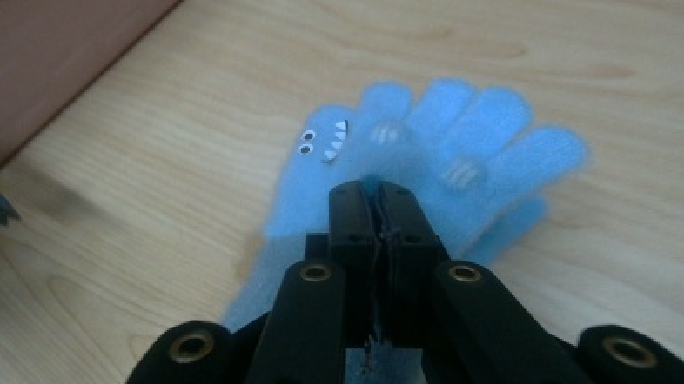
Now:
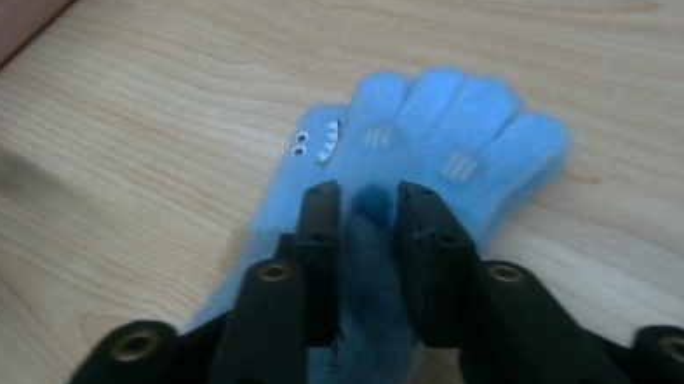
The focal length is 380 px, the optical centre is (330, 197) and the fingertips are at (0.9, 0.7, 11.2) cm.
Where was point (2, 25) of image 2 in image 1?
[63, 78]
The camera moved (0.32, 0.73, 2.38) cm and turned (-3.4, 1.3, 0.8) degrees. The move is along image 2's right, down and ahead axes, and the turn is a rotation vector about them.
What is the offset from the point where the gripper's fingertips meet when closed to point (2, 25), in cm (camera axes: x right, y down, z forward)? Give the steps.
Same point in image 1: (63, 78)
Lens distortion: small
With the camera's turn undone = (63, 78) rotated by (3.4, -1.3, -0.8) degrees = (42, 54)
Disparity in x = 42 − 2 = 40 px
Pixels from centre = 42 − 330 = -288 px
Depth = (focal length × move right − pixels from centre × move ahead) ÷ disparity = (380 × 0.32 − (-288) × 2.38) ÷ 40 = (121.6 − (-685.44)) ÷ 40 = 807.04 ÷ 40 = 20.2 cm
Right of the camera ≈ -17.6 cm
Down from the camera ≈ -9.3 cm
Offset = (right, down, depth) − fingertips = (-17.6, -9.3, 20.2) − (0.9, 0.7, 11.2) = (-18.5, -10.0, 9.0) cm
Between the fingers? no
